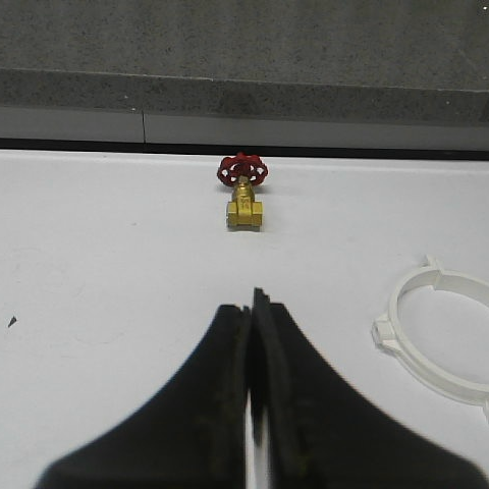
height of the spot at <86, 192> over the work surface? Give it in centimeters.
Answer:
Measured up from the work surface, the spot at <86, 192> is at 0.0 centimeters.
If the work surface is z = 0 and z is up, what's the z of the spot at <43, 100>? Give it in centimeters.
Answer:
The spot at <43, 100> is 6.3 centimeters above the work surface.
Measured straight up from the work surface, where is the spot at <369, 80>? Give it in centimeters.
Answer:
The spot at <369, 80> is 9.7 centimeters above the work surface.
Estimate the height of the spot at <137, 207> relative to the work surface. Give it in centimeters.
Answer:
Relative to the work surface, the height of the spot at <137, 207> is 0.0 centimeters.
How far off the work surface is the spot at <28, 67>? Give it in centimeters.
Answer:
The spot at <28, 67> is 9.9 centimeters above the work surface.
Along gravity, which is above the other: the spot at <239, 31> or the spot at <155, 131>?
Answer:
The one that's higher is the spot at <239, 31>.
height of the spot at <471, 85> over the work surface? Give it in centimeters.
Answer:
The spot at <471, 85> is 9.9 centimeters above the work surface.
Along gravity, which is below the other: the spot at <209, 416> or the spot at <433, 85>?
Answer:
Of the spot at <209, 416> and the spot at <433, 85>, the spot at <433, 85> is lower.
